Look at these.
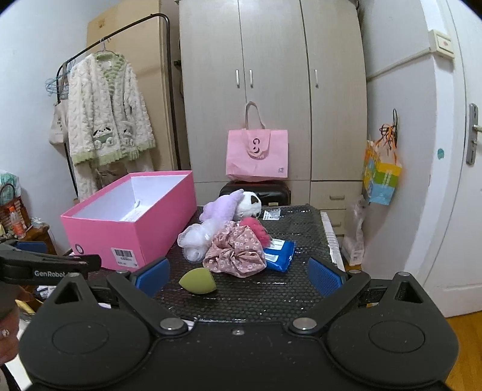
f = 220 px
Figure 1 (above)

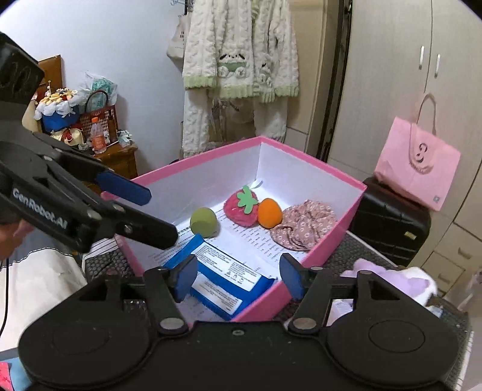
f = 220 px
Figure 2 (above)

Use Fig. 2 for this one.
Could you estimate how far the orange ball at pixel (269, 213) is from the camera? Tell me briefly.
Roughly 33.8 cm.

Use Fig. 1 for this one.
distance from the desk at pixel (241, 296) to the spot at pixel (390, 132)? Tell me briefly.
They're about 91.1 cm apart.

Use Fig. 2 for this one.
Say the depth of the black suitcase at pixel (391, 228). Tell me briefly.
The black suitcase at pixel (391, 228) sits about 68.9 cm away.

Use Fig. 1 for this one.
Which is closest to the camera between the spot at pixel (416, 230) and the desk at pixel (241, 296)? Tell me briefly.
The desk at pixel (241, 296) is the nearer one.

